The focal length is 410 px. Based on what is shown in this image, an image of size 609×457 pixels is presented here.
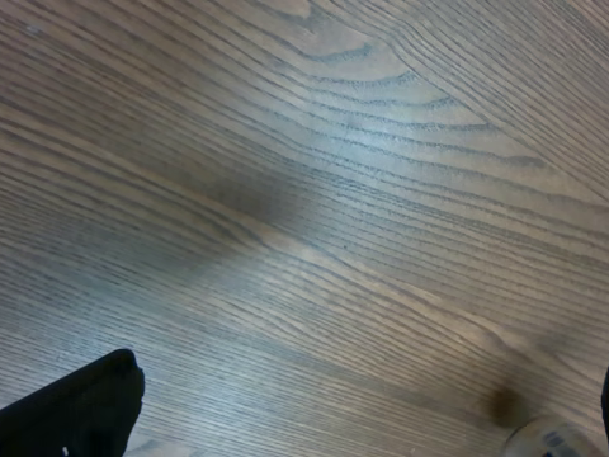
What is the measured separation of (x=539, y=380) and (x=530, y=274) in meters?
0.097

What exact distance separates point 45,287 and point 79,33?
137 mm

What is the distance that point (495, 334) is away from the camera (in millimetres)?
302

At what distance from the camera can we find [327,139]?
0.247 metres

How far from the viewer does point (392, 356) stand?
29.1 centimetres

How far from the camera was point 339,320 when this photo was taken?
27.8cm

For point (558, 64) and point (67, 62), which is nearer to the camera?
point (67, 62)

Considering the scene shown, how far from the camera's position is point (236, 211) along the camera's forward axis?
0.250 metres

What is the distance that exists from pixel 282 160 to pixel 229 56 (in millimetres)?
63

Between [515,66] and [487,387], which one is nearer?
[515,66]

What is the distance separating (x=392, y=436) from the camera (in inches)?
12.17

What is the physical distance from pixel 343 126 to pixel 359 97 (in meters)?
0.020

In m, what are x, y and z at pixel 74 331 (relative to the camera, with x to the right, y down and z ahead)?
(-0.133, 0.060, 0.253)

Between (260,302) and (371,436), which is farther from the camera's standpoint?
(371,436)

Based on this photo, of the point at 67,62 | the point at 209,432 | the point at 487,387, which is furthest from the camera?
the point at 487,387

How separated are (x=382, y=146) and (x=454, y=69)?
6.6 cm

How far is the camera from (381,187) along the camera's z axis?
0.260 metres

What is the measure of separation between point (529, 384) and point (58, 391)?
1.140ft

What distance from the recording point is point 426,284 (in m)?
0.282

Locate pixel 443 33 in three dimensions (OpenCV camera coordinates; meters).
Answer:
(0.084, -0.118, 0.242)

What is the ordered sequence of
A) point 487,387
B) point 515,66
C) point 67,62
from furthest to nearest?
point 487,387, point 515,66, point 67,62

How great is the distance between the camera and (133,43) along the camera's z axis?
22.1cm

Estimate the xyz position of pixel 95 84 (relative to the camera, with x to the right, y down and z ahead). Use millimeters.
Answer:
(-107, -74, 224)
